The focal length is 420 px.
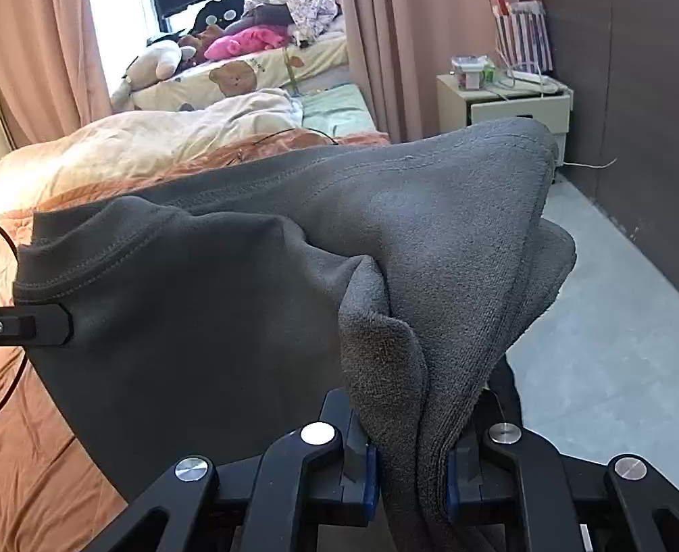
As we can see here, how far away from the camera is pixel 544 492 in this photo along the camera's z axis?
0.061 metres

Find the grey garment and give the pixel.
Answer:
(252, 305)

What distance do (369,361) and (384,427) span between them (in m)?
0.015

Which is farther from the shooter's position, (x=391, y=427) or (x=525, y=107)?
(x=525, y=107)

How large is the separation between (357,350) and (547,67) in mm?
1651

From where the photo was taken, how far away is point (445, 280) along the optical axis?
0.338 ft

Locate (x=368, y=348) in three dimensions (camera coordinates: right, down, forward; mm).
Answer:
(6, 16, 91)

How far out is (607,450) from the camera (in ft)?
2.294

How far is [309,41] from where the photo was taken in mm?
1553

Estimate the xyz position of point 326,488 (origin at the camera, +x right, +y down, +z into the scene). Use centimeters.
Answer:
(-0.4, 4.2, 7.7)

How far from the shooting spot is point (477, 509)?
6.9 cm

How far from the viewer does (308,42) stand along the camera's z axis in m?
1.552

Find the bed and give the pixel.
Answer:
(42,453)

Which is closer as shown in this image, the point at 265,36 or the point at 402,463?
the point at 402,463

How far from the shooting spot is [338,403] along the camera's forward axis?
3.97 inches

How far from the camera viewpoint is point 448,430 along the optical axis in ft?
0.278

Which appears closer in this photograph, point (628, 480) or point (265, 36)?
point (628, 480)

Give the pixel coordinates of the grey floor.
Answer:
(617, 331)
